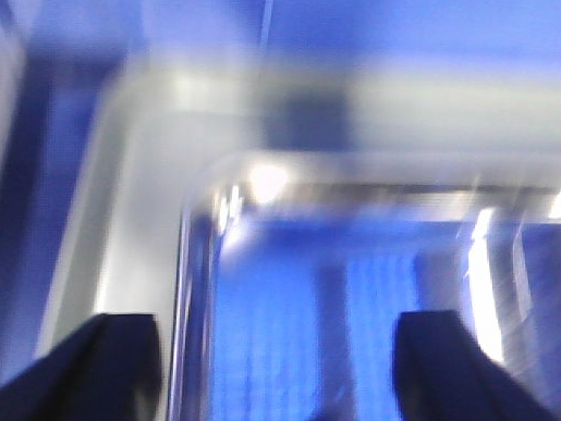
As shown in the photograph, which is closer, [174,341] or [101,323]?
[101,323]

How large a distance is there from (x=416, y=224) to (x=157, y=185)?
4.70 inches

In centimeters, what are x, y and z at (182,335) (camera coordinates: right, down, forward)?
(-3.9, 5.0, 21.8)

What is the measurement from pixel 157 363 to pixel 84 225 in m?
0.122

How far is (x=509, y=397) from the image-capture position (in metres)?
0.082

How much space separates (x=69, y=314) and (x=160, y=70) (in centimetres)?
11.2

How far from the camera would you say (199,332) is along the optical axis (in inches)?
9.13

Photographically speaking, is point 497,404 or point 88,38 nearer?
point 497,404

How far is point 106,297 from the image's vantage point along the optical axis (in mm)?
215

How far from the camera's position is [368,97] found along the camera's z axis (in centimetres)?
25.6

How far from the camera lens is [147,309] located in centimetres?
21.8

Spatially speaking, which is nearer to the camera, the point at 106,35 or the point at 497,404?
the point at 497,404

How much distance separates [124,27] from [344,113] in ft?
0.351

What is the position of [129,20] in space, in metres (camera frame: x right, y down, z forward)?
(-0.066, -0.083, 0.232)

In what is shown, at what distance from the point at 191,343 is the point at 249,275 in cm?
4.5

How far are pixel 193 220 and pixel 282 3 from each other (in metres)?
0.098

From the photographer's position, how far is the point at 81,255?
8.17 inches

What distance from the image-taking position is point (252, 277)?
25.4 centimetres

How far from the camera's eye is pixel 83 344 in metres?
0.094

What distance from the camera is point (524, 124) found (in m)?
0.266

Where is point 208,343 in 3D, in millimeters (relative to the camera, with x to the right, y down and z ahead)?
(-32, 59, 243)
